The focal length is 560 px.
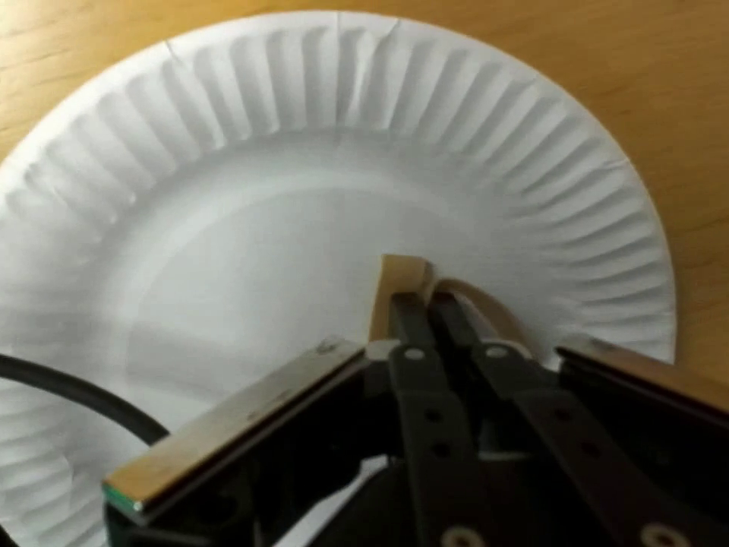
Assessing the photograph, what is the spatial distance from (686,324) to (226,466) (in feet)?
0.572

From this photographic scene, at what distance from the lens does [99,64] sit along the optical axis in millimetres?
144

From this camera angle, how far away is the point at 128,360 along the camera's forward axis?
168 mm

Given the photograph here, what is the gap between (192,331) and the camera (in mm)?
168

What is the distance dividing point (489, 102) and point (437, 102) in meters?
0.014

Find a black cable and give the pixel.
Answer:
(37,380)

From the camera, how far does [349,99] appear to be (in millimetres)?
145

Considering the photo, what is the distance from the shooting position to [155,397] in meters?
0.174

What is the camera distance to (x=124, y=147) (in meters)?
0.138

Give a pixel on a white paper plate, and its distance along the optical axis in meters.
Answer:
(241,251), 0.161 meters

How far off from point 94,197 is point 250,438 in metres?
0.084

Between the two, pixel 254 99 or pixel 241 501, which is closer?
pixel 241 501

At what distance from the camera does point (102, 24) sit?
0.141 meters

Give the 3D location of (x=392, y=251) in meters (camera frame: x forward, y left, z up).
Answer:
(0.168, -0.008, 0.007)

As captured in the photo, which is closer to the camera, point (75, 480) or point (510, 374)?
point (510, 374)

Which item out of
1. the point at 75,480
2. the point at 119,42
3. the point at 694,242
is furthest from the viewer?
the point at 694,242

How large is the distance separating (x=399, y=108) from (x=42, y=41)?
94mm

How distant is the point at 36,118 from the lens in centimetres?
14.7

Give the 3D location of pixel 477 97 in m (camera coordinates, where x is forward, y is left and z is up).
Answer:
(0.147, -0.029, 0.046)
